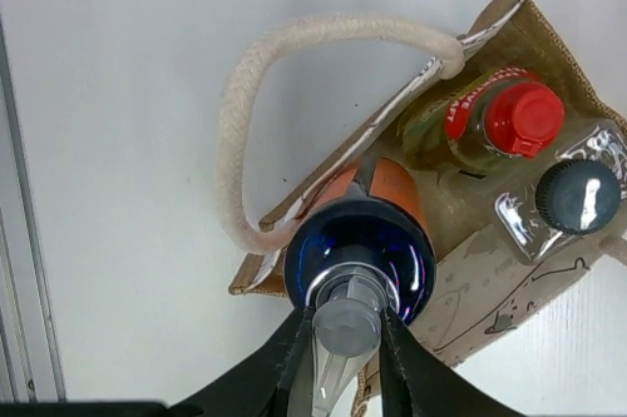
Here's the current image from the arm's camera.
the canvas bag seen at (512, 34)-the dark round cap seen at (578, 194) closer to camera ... The dark round cap
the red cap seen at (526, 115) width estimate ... 30 mm
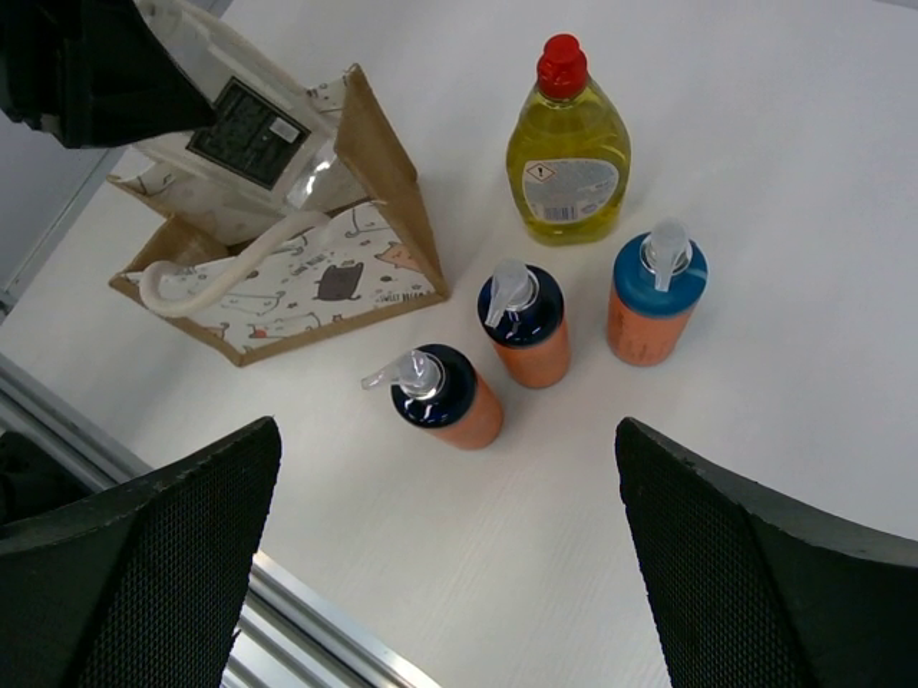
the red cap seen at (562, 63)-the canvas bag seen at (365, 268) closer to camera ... The red cap
